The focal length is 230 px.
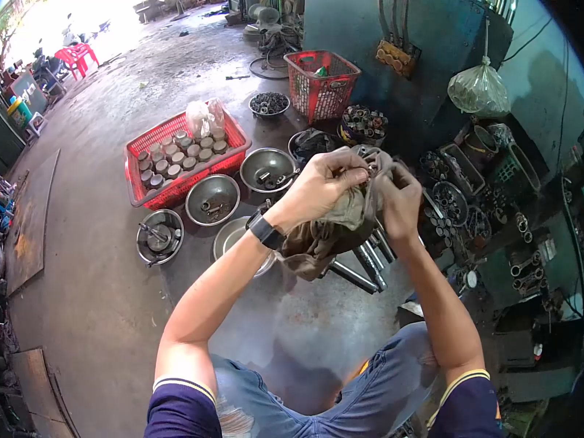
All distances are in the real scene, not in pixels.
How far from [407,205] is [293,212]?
0.148 m

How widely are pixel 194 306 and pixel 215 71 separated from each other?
4.884 ft

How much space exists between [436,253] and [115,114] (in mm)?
1900

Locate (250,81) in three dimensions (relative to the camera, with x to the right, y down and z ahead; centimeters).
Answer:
(-23.0, -81.0, 112.8)

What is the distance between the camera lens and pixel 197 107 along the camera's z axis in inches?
28.83

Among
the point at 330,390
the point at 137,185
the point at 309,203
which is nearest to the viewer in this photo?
the point at 309,203

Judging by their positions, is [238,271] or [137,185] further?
[137,185]

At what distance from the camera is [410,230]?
0.262 meters

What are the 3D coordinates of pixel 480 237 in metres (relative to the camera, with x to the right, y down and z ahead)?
(0.730, 0.069, 0.631)

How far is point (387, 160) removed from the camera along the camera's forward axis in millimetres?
265

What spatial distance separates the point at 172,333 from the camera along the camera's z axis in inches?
9.55

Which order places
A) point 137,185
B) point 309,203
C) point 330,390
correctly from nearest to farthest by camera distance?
point 309,203, point 330,390, point 137,185

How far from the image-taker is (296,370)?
0.554 meters

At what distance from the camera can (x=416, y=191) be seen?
10.78 inches

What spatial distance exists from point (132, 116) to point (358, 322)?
154.2 centimetres

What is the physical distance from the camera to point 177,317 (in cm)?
24.8

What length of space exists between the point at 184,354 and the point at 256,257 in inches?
6.36

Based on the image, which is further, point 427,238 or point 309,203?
point 427,238

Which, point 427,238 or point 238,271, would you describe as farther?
point 427,238

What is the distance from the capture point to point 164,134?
0.808 meters

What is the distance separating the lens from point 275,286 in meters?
0.673

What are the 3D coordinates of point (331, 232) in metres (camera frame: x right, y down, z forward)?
(0.064, 0.022, 0.363)

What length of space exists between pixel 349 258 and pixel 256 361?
0.438 m
